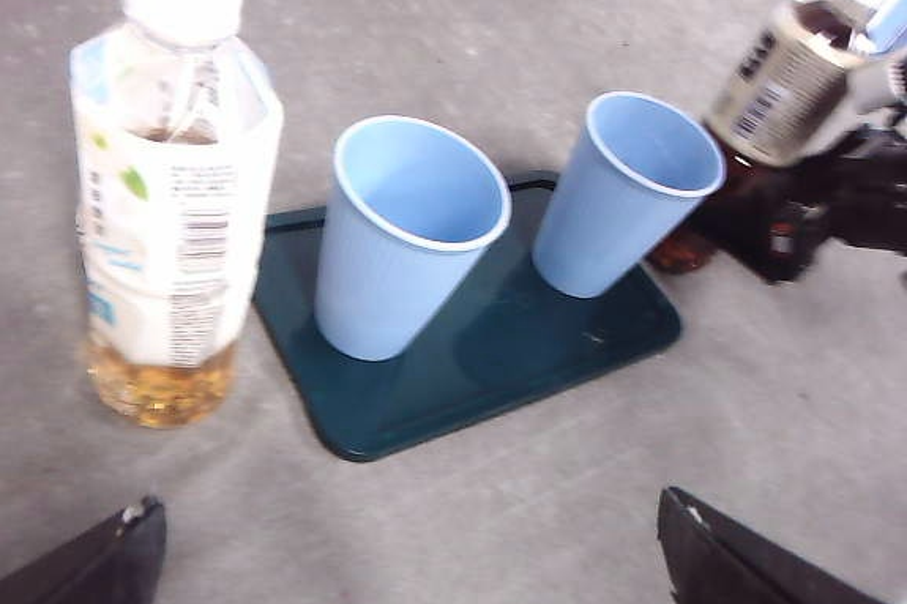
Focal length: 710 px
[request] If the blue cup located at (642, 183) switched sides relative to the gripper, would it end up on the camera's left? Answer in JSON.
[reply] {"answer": "yes"}
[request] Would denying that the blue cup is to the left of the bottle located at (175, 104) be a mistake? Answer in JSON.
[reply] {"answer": "no"}
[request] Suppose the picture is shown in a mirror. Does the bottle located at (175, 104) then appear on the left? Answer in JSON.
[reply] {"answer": "no"}
